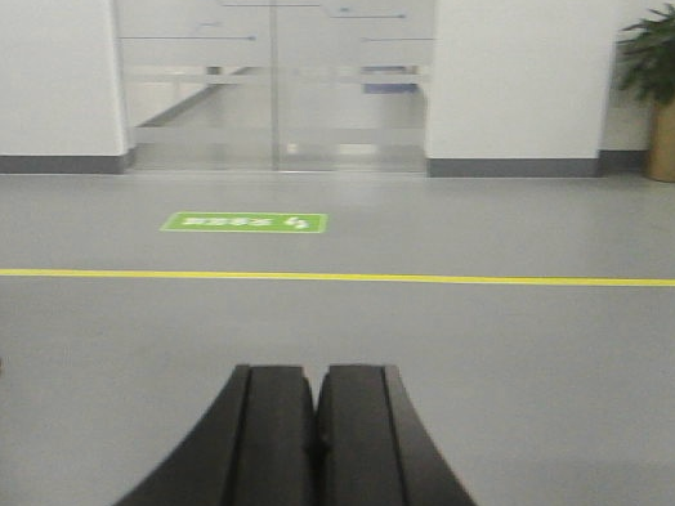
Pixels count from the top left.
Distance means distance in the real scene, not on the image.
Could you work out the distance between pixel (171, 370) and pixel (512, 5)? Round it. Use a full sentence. The actual distance between pixel (171, 370) and pixel (512, 5) is close to 2.6 m.
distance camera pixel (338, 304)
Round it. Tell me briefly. The depth of pixel (338, 304) is 2.1 m.
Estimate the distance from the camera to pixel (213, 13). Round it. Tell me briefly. Pixel (213, 13) lies at roughly 3.4 m from the camera.
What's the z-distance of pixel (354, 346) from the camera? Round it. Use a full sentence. Seen from the camera, pixel (354, 346) lies at a depth of 1.9 m.
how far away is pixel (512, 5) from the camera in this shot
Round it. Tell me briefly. The camera sees pixel (512, 5) at a depth of 3.3 m.
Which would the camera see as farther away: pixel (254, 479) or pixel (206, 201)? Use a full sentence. Comparing pixel (206, 201) and pixel (254, 479), the more distant object is pixel (206, 201).
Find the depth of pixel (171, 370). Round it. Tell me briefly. Pixel (171, 370) has a depth from the camera of 1.8 m.
